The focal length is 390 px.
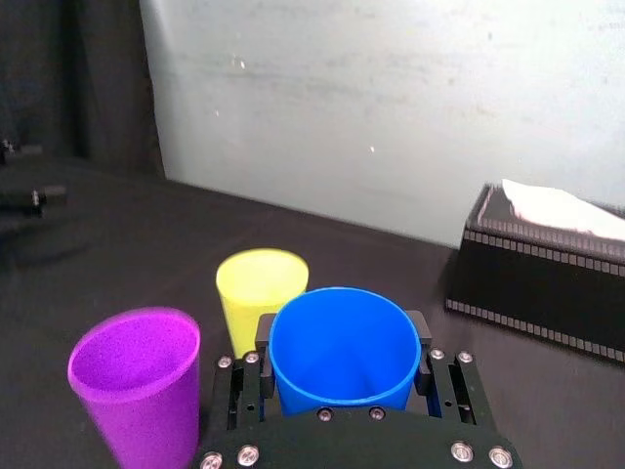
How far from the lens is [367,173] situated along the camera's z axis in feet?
2.581

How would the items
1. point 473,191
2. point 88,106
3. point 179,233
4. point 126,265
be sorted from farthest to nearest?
point 88,106 → point 473,191 → point 179,233 → point 126,265

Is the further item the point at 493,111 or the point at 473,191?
the point at 473,191

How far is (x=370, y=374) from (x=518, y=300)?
0.670ft

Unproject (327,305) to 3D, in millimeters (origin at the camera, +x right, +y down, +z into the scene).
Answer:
(5, 31, 184)

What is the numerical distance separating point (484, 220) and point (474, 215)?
13 mm

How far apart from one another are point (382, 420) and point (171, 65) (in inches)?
40.07

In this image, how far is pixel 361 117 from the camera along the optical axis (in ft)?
2.457

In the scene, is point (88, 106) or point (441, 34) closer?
point (441, 34)

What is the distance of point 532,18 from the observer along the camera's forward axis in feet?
1.852

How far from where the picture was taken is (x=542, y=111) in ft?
1.977

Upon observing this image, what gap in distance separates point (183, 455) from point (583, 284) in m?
0.310

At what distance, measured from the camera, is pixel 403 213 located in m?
0.783

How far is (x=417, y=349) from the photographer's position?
0.509 feet

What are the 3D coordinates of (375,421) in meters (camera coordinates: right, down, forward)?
(0.018, 0.056, 0.119)

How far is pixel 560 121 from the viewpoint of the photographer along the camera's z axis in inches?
23.48

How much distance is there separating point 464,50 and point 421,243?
354 millimetres

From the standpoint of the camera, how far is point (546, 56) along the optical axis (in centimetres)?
57.3

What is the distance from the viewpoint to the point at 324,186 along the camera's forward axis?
849 millimetres

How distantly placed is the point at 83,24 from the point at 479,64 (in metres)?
0.781

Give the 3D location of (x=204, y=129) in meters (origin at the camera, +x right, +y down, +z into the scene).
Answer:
(-0.279, -0.278, 0.958)

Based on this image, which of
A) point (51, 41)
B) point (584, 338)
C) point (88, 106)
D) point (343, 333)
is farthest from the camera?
point (88, 106)

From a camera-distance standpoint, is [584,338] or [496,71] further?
[496,71]
